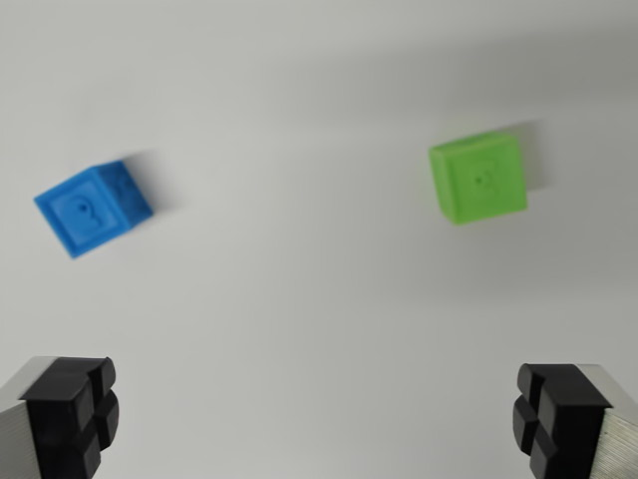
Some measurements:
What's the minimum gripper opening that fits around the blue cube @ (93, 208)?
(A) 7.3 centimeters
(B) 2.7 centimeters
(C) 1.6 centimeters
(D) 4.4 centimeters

(A) 7.3 centimeters

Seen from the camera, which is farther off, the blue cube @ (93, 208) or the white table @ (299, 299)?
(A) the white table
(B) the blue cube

(A) the white table

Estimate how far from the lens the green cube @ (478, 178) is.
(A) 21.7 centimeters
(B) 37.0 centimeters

(B) 37.0 centimeters

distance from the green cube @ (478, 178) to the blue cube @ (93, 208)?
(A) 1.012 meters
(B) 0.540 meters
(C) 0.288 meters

(C) 0.288 meters

